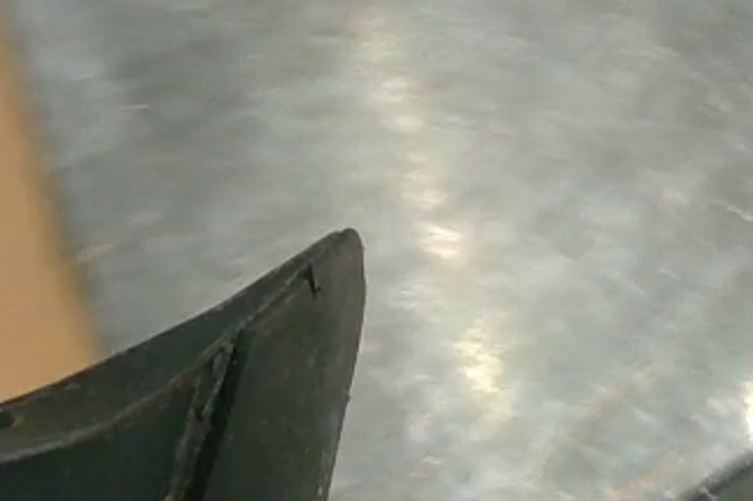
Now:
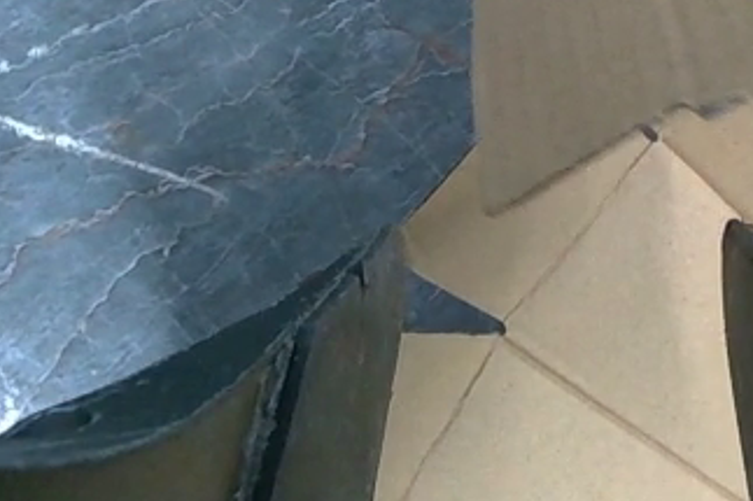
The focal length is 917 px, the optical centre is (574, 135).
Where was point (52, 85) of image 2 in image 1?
out of view
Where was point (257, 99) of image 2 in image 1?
out of view
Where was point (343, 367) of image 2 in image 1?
on the gripper
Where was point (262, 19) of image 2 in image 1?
out of view
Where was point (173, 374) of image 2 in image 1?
on the gripper
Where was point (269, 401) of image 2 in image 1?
on the gripper
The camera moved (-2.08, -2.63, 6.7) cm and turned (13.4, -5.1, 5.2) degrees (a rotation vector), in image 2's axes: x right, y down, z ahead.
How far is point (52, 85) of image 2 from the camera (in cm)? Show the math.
Match in image 1: out of view, so can't triangulate
Depth by eye ≈ 19.7 cm
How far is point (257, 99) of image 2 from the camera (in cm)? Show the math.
Match in image 1: out of view, so can't triangulate
Depth by eye ≈ 21.4 cm
